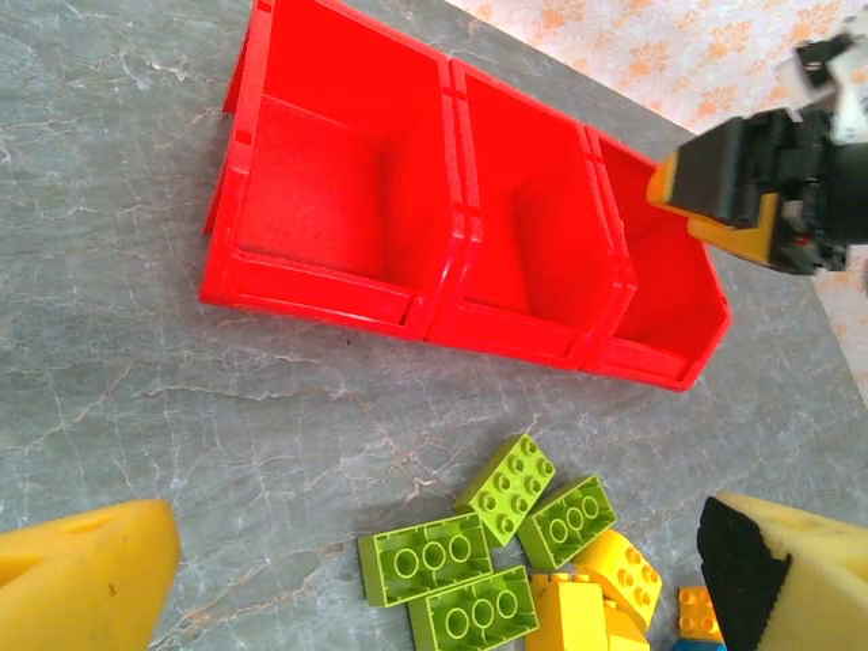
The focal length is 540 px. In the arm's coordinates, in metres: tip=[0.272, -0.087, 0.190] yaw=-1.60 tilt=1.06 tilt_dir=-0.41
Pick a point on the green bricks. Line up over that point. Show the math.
Green bricks: at (509, 483)
Spot straight below the gripper: (208, 576)
Offset right in the image ≈ 0.149 m
Offset up in the image ≈ 0.051 m
Image right, in the arm's axes = (cos(yaw), sin(yaw)) = (cos(-1.60), sin(-1.60)) = (-0.029, -1.000)
Image up, in the arm's axes = (-sin(yaw), cos(yaw)) = (1.000, -0.029)
Move = offset right × image right + offset up × image up = 0.149 × (-0.029, -1.000) + 0.051 × (1.000, -0.029) = (0.047, -0.150) m
Goal = tip + move = (0.272, -0.087) + (0.047, -0.150) = (0.319, -0.237) m
Distance to move = √(0.047² + (-0.150)²) = 0.157 m
Lined up already (within 0.02 m)? 0.157 ≥ 0.02, so no
